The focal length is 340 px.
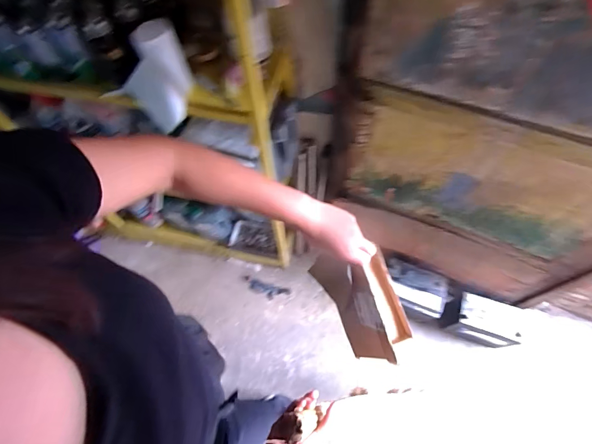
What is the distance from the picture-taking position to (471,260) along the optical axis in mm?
1166

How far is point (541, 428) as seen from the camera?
1.348 meters

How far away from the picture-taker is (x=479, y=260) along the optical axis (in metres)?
1.137

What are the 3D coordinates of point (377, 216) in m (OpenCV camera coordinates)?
(0.294, -0.020, 1.231)

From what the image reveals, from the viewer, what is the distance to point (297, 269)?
1562 mm

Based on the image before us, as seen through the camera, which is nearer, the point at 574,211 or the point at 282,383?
the point at 574,211

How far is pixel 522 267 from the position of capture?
1053 millimetres

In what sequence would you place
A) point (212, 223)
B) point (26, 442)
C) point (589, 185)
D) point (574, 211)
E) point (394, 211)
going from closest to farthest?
point (26, 442)
point (589, 185)
point (574, 211)
point (394, 211)
point (212, 223)

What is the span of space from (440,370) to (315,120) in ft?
3.545

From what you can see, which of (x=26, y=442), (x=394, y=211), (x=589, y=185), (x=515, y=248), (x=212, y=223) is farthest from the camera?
(x=212, y=223)

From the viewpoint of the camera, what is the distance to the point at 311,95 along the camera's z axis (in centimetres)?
102.2

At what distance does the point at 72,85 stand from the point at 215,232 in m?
0.763

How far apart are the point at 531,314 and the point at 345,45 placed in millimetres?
1389

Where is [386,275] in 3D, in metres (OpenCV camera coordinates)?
(0.182, 0.106, 0.682)

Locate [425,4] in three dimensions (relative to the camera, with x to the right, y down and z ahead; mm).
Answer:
(230, -386, 605)

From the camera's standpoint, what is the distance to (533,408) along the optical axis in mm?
1372

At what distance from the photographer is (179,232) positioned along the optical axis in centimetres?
156.1

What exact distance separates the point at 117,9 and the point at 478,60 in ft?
2.300

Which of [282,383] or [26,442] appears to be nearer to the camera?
[26,442]

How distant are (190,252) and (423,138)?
45.72 inches

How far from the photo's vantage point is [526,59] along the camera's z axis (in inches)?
23.47

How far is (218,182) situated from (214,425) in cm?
35.6

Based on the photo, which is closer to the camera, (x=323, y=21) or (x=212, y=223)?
(x=323, y=21)
